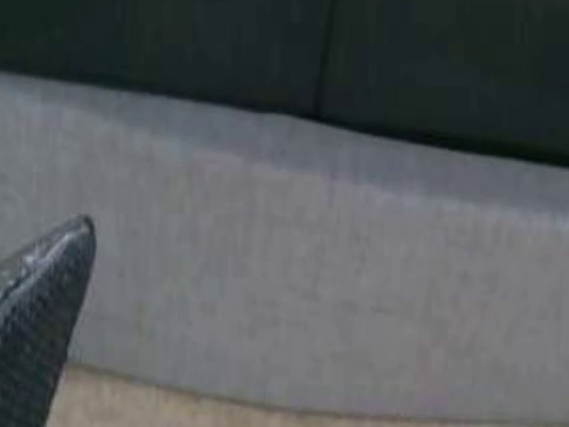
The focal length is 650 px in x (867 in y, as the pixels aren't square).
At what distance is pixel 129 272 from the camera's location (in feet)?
1.451

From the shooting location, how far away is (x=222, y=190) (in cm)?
41.0

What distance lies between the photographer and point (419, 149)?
0.412 m

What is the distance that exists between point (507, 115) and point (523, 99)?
0.040 ft

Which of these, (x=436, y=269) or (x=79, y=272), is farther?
(x=436, y=269)

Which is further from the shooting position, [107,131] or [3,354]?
[107,131]

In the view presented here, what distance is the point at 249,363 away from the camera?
0.473m

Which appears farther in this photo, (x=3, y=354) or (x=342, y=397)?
(x=342, y=397)

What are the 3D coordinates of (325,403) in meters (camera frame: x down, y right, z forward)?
(0.110, 0.032, 0.493)

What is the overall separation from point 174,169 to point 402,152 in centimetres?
14.4

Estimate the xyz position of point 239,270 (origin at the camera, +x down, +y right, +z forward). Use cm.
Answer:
(2.9, -2.9, 43.5)

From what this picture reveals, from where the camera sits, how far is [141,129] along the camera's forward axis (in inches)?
15.80

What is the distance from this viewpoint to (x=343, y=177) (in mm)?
403

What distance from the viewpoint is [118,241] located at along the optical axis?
1.421 feet

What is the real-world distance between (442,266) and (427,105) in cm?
8.7

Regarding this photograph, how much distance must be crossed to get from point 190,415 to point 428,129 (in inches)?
9.16

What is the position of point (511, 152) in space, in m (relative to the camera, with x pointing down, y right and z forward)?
(-0.030, 0.151, 0.421)

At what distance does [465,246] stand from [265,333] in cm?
14.7

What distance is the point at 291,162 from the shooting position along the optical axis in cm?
40.1

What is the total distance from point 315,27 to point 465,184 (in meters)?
0.125

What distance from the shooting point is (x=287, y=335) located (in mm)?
461
